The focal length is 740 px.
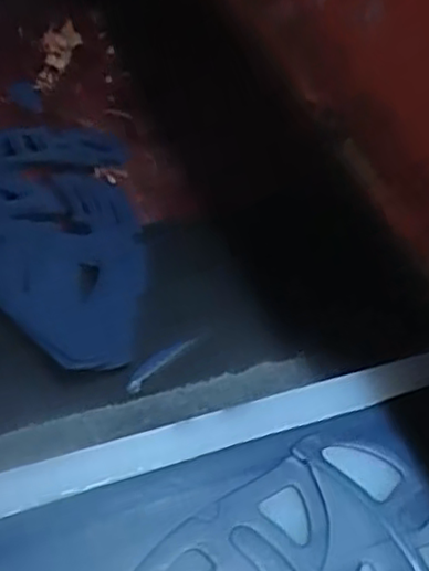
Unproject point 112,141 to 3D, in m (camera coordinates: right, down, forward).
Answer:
(-0.081, -0.110, 0.602)

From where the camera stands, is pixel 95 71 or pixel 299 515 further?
pixel 95 71

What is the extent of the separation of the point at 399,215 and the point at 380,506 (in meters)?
0.15

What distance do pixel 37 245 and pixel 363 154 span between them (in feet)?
0.69

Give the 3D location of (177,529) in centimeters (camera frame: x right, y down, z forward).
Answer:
(-1.7, 11.8, 34.9)

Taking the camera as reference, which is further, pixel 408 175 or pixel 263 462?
pixel 408 175

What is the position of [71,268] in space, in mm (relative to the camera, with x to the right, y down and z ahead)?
(-94, -11, 488)

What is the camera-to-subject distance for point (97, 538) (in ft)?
1.11

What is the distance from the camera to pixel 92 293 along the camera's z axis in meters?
0.48

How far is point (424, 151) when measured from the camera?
41.8 centimetres

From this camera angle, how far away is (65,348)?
1.441ft

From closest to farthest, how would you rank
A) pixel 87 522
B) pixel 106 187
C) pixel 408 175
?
pixel 87 522
pixel 408 175
pixel 106 187

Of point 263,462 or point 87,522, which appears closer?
point 87,522

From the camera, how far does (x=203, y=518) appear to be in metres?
0.35

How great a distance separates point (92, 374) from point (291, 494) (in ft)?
0.47

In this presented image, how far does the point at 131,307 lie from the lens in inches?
19.02

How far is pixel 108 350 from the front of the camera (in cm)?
45.3

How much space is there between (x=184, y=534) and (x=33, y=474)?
8.1 cm

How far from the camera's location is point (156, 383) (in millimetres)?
453

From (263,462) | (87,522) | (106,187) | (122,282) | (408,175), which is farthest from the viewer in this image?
(106,187)

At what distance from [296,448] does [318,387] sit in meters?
0.04

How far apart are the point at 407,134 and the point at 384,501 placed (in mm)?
192

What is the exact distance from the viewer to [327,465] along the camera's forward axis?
387mm
